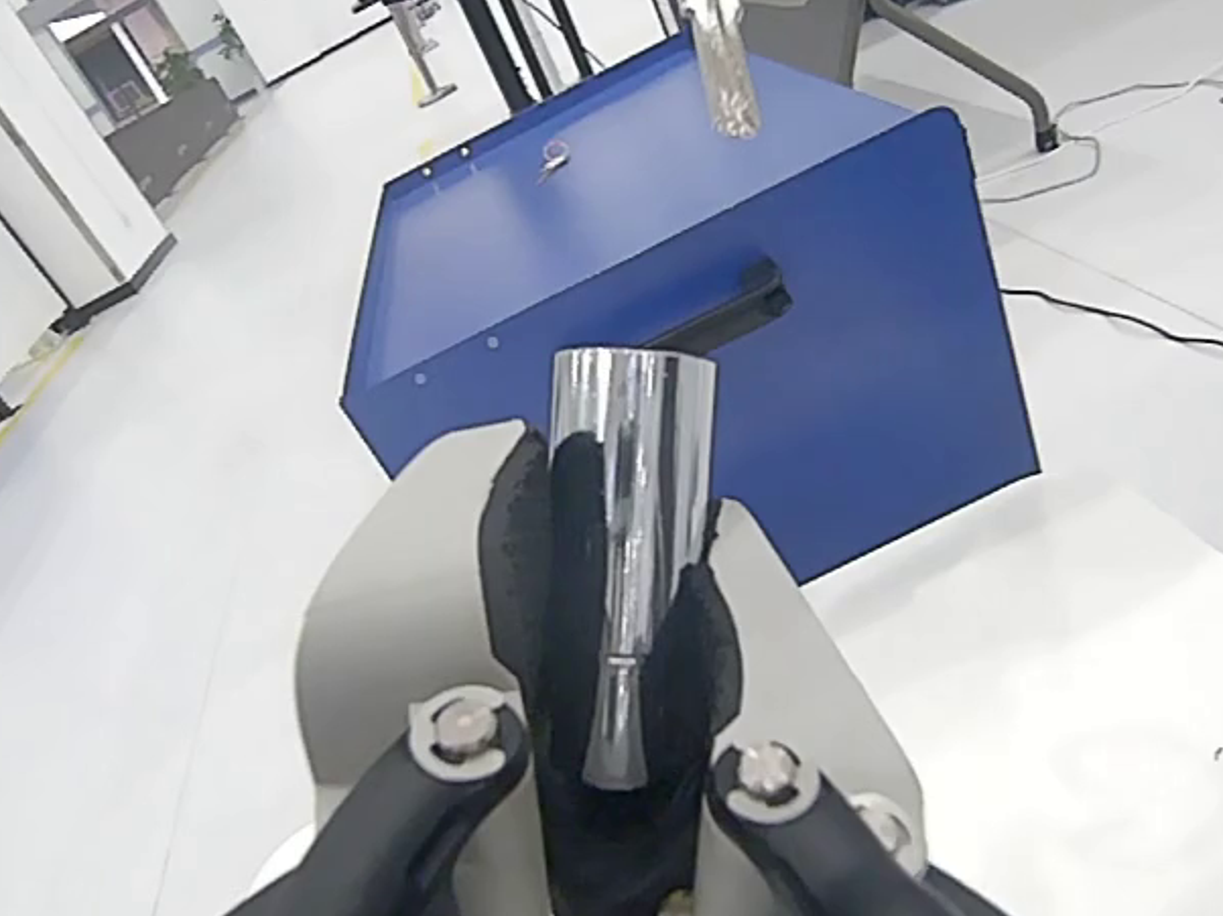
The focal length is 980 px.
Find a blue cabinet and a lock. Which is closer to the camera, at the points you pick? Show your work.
Blue cabinet: at (685, 295), depth ≈ 59.2 cm
Lock: at (628, 498), depth ≈ 10.8 cm
Depths: 10.8 < 59.2
Answer: lock
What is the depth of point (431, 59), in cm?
635.2
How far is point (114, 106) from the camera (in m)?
6.361
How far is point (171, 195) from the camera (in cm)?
711.9
